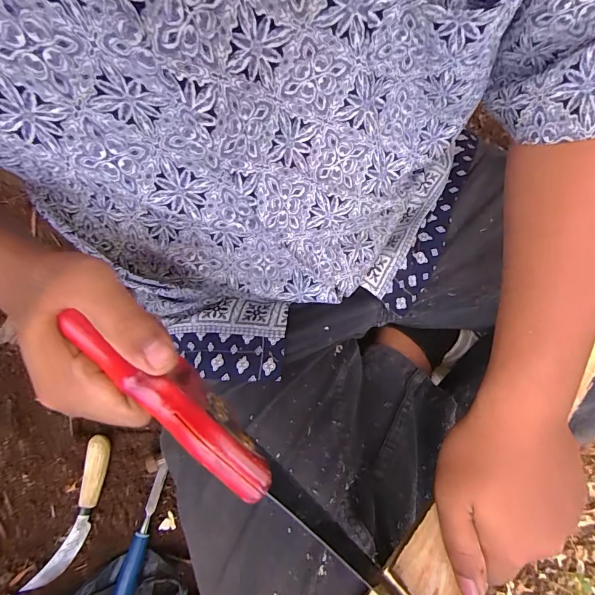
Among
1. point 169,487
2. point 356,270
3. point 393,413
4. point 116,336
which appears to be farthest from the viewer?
point 169,487

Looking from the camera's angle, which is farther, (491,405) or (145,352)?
(491,405)

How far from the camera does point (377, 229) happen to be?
0.300m

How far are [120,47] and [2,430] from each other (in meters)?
0.572

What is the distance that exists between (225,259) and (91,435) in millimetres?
429

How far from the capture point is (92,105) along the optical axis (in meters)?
0.181

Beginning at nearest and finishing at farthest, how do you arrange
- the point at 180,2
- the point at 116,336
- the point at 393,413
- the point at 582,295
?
the point at 180,2 < the point at 116,336 < the point at 582,295 < the point at 393,413

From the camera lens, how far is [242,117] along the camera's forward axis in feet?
0.654

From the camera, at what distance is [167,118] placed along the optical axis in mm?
193

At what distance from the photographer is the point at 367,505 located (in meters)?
0.314

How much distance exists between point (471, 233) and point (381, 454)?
22.7 cm

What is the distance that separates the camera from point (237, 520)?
28.7cm

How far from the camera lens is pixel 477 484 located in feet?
0.785

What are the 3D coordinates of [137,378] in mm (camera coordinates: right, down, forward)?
(-82, 42, 194)

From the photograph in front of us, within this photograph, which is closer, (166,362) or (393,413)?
(166,362)

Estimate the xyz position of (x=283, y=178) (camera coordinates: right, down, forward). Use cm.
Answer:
(-0.9, -7.0, 23.1)

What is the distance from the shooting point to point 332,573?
0.275m

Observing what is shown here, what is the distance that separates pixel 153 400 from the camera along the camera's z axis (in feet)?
0.632

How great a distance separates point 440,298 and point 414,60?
9.62 inches

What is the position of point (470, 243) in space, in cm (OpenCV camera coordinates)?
(16.7, -5.1, 37.3)

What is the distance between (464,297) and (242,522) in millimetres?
294

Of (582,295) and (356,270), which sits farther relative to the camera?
(356,270)

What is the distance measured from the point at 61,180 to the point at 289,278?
173 millimetres
